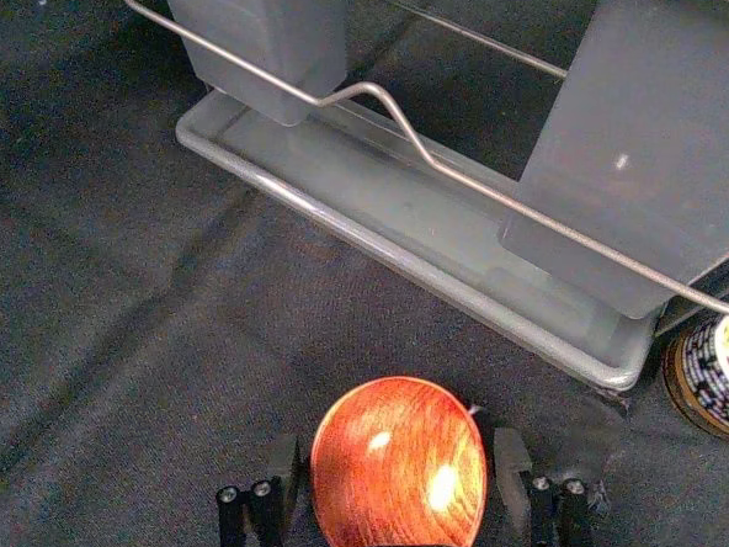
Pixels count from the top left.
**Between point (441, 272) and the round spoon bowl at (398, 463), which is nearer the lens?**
The round spoon bowl at (398, 463).

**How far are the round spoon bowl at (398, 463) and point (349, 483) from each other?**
1.9 centimeters.

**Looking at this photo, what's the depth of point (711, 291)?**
15.9 centimeters.

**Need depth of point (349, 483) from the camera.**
17.3 centimeters.

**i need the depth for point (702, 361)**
17.4 centimeters.

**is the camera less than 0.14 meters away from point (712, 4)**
Yep.

